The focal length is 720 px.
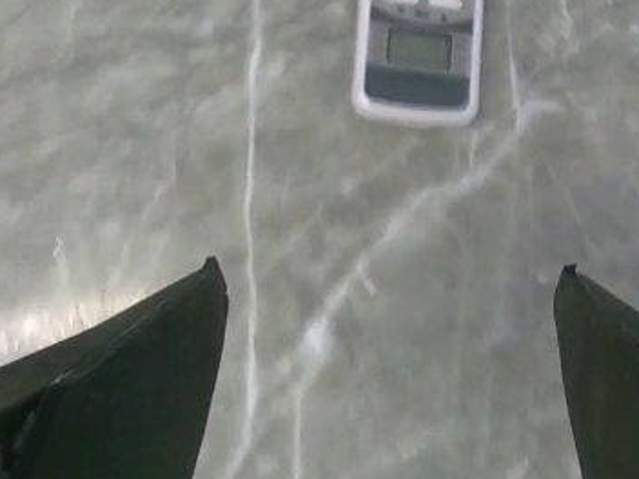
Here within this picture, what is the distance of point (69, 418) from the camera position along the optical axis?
91 mm

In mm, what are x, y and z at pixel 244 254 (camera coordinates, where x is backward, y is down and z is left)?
(-306, 6, 31)

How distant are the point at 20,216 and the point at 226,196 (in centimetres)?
8.2

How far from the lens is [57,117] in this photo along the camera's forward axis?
30.8cm

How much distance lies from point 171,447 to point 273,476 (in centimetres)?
18.6

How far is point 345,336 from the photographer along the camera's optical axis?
0.30 meters

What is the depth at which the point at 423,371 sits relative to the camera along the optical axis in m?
0.30

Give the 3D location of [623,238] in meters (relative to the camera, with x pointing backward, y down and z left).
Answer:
(-0.311, 0.000, -0.138)

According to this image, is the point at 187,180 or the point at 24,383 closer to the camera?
the point at 24,383

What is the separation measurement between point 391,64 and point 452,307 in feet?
0.35

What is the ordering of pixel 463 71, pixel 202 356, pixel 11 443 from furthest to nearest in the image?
pixel 463 71, pixel 202 356, pixel 11 443

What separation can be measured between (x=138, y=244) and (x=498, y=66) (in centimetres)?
17.4

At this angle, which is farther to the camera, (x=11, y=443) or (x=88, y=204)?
(x=88, y=204)

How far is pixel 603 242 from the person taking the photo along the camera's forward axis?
31.1 centimetres

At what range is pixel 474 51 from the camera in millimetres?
299

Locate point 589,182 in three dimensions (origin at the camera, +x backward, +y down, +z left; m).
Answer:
(-0.312, -0.026, -0.123)

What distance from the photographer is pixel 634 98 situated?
315 mm

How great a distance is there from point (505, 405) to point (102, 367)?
0.783 ft

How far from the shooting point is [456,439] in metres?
0.30

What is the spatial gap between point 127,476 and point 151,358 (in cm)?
1.7

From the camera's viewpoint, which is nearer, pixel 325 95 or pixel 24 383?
pixel 24 383

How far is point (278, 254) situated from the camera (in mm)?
307

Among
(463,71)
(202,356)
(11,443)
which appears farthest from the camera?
(463,71)
